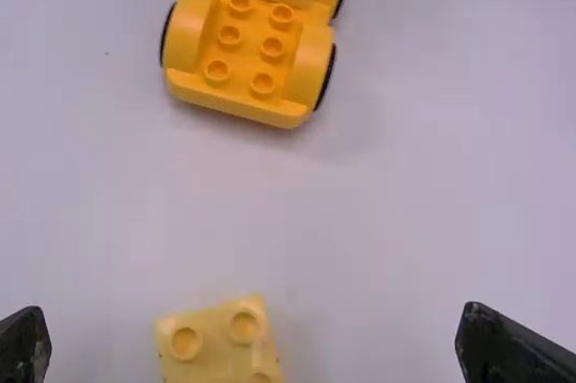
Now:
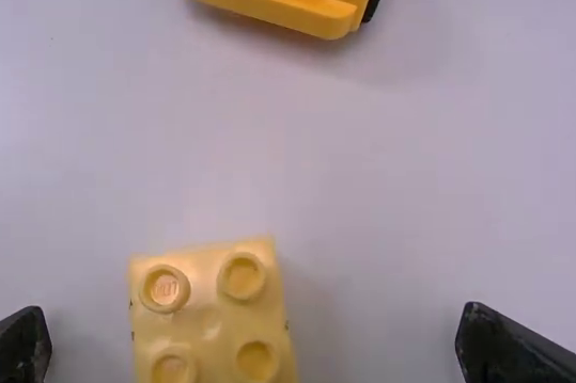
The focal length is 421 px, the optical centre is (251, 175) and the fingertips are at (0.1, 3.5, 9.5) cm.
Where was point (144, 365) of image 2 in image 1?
out of view
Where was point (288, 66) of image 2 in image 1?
[254, 148]
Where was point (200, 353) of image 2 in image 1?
out of view
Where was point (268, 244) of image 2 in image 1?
[261, 301]
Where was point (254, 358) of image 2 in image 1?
out of view
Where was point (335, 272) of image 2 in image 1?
[307, 313]
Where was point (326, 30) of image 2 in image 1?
[285, 122]
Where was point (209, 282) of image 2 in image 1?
[219, 334]
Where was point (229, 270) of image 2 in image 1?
[232, 323]
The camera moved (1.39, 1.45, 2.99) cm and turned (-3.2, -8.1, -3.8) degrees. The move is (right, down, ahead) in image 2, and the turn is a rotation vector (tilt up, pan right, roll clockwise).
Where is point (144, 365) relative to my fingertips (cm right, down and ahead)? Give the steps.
Same point in image 1: out of view, so can't triangulate
Estimated depth ≈ 8.0 cm
Right of the camera = (x − centre x) × depth / focal length = (144 − 251) × 8.0 / 421 = -2.0 cm
Down from the camera = (y − centre y) × depth / focal length = (365 − 175) × 8.0 / 421 = 3.6 cm
From the fingertips = (right, down, depth) − fingertips = (-2.0, 3.6, 8.0) − (0.1, 3.5, 9.5) = (-2.1, 0.1, -1.5) cm
Is that point where the fingertips would close? maybe
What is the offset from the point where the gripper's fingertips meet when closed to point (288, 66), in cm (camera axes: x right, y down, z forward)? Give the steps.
Same point in image 1: (254, 148)
Lens distortion: small
Without the rotation = (254, 148) rotated by (3.2, 8.1, 3.8) degrees = (317, 126)
Shift in y = 126 − 66 = 60 px
Pixels from centre = 126 − 175 = -49 px
Depth = (focal length × move down − pixels from centre × move ahead) / shift = (421 × 1.45 − (-49) × 2.99) / 60 = (610.45 − (-146.51)) / 60 = 756.96 / 60 = 12.6 cm
Right of the camera = (x − centre x) × depth / focal length = (288 − 251) × 12.6 / 421 = 1.1 cm
Down from the camera = (y − centre y) × depth / focal length = (66 − 175) × 12.6 / 421 = -3.3 cm
From the fingertips = (right, down, depth) − fingertips = (1.1, -3.3, 12.6) − (0.1, 3.5, 9.5) = (1.0, -6.8, 3.1) cm
Is that point where the fingertips would close? no
